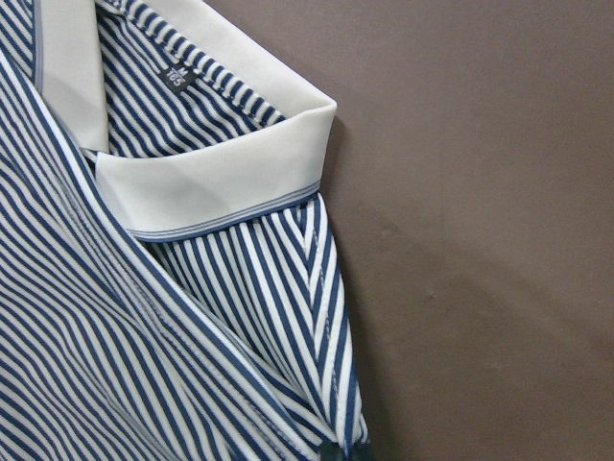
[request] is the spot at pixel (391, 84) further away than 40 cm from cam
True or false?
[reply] false
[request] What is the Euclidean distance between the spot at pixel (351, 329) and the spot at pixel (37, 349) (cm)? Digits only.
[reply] 16.6
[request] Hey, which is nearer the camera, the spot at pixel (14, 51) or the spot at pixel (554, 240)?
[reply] spot at pixel (554, 240)
